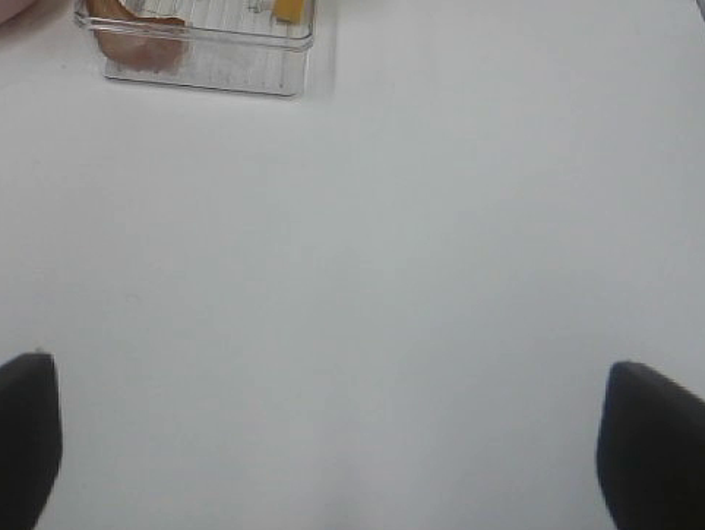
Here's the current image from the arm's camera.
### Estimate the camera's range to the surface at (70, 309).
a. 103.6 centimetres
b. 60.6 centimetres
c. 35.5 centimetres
c

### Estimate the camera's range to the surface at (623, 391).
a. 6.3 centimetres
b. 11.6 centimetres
b

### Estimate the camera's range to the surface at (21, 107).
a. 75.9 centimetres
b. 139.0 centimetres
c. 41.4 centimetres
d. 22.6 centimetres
c

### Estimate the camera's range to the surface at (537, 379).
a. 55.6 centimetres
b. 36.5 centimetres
b

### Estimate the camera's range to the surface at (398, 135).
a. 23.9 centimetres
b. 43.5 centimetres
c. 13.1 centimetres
b

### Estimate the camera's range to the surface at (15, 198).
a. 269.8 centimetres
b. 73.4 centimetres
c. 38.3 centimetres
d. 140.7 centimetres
c

